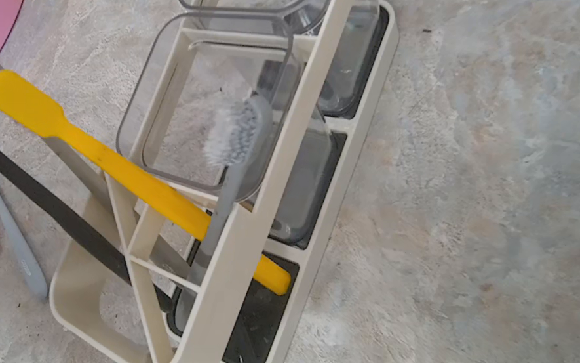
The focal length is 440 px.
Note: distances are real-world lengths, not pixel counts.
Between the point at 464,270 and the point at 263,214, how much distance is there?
12.1 centimetres

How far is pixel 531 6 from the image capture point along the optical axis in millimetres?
284

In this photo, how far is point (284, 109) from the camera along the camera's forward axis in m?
0.195

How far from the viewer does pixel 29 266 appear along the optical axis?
13.82 inches

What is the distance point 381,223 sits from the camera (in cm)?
26.9

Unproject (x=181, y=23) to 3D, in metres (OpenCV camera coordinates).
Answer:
(-0.055, -0.072, 0.216)

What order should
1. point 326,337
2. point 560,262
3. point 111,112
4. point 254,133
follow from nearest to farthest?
point 254,133 < point 560,262 < point 326,337 < point 111,112

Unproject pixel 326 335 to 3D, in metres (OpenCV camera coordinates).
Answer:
(0.019, 0.084, 0.257)

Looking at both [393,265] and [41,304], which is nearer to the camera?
[393,265]

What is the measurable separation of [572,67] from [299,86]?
0.515 feet

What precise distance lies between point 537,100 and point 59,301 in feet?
0.869

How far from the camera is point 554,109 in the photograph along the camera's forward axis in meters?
0.260

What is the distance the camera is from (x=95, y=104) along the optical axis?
1.288 ft

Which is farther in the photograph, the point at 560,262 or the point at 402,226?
the point at 402,226

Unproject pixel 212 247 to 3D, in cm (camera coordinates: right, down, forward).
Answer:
(-3.6, 2.8, 19.1)

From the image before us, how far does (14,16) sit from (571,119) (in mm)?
532

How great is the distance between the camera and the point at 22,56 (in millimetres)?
456

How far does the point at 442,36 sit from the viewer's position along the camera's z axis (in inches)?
11.65

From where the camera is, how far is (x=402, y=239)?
0.860ft

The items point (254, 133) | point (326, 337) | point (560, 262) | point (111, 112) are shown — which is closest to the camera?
point (254, 133)

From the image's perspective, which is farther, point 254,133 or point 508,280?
point 508,280

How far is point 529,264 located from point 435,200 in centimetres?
5.3

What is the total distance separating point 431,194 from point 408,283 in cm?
4.9
